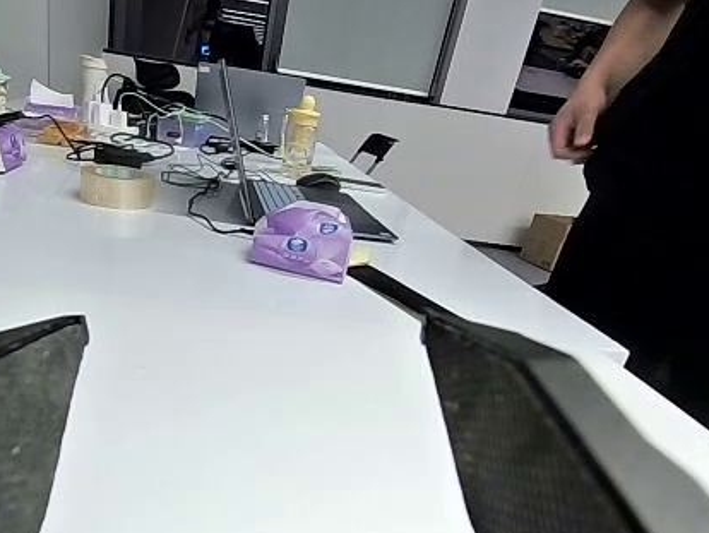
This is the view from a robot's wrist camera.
Input: Compute the depth of the surface at (201, 187) in camera coordinates. (Unit: inches) A rough figure will do.
Output: 38 in
Input: Which object has the greater depth, the surface at (199, 384) or the surface at (139, 299)?
Output: The surface at (139, 299)
Input: Say the depth of the surface at (387, 341). (Unit: inches) A rough figure will do.
Output: 20 in
Input: How far is it from the surface at (387, 341) over to the surface at (158, 439) (inches)? A rough figure will do.
Output: 10 in
Input: the depth at the surface at (96, 218) (inches)? A rough figure will do.
Output: 26 in
Input: Give me the depth of the surface at (177, 280). (Unit: inches) A rough figure will do.
Output: 21 in
